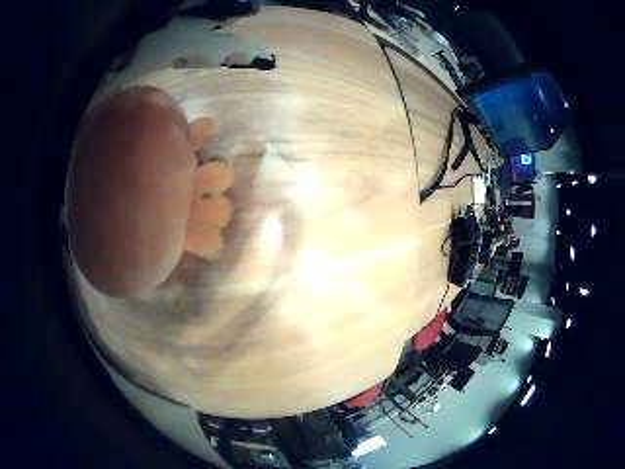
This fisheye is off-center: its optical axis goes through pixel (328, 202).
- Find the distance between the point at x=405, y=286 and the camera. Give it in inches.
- 6.6 inches
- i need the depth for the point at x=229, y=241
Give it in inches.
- 3.8 inches
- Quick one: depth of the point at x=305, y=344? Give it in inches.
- 4.7 inches
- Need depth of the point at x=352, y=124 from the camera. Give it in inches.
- 5.1 inches
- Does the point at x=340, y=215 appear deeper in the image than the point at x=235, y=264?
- yes
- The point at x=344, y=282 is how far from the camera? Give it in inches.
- 5.2 inches
